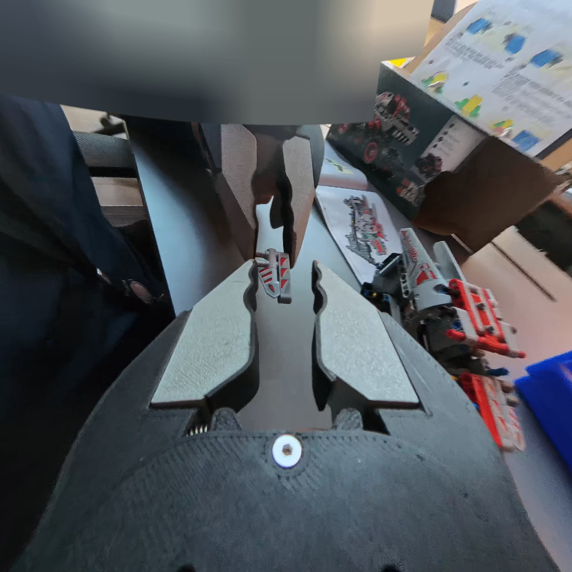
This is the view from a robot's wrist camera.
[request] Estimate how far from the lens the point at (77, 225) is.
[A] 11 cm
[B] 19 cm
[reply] B
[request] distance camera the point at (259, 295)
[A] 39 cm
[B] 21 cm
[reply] B
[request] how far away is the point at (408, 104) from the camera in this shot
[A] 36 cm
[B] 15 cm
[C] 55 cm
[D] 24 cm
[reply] A
